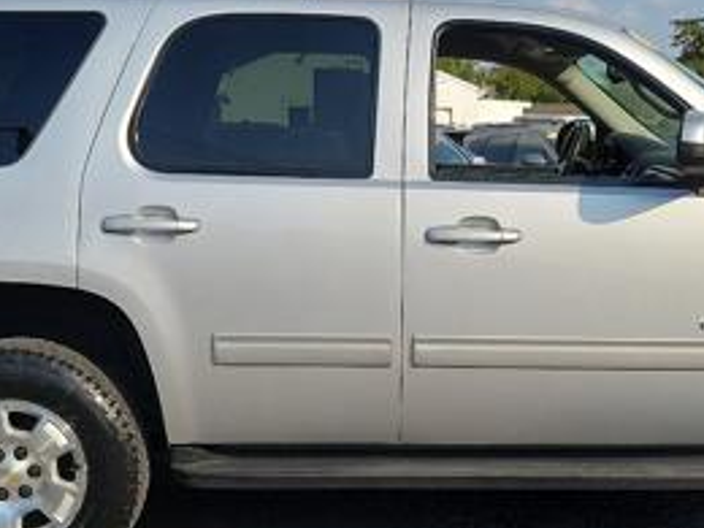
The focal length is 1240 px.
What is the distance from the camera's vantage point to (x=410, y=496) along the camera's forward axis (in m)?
5.14

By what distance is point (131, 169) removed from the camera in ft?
13.4

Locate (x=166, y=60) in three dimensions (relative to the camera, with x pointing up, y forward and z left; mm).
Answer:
(679, 4195, 618)

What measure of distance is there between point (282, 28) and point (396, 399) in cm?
131

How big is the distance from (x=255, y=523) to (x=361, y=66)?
6.02 ft

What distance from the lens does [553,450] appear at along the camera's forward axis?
420 cm

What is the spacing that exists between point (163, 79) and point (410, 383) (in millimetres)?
1299

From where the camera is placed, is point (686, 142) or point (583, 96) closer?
point (686, 142)

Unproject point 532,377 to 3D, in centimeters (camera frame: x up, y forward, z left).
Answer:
(-37, 403, -59)

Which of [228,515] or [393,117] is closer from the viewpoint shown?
[393,117]

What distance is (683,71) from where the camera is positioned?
4247 millimetres

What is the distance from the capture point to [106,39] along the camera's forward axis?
4.21 meters

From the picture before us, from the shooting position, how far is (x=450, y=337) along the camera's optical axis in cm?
403

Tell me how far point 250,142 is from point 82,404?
1011 mm

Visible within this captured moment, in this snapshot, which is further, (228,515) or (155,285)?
(228,515)

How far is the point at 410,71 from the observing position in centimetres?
417

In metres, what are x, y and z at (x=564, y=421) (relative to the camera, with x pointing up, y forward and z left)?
(-0.52, 4.08, -0.70)

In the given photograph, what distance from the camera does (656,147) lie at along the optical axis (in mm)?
4355

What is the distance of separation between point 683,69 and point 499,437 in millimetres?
1421

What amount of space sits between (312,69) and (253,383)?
3.51ft

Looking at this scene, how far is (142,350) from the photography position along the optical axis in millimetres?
4180
